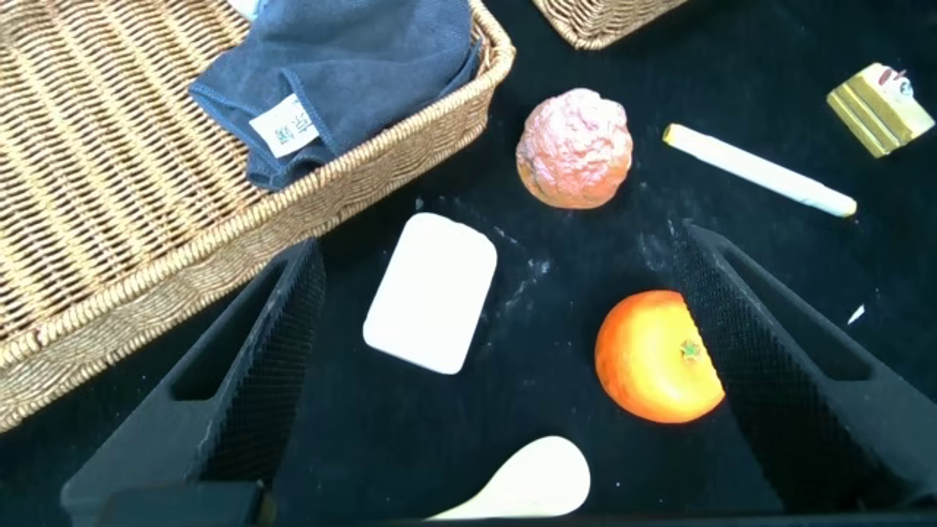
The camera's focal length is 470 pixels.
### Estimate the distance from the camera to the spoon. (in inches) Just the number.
10.2

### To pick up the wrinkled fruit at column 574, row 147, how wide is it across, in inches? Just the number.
2.7

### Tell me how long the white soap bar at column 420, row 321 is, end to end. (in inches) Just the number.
3.3

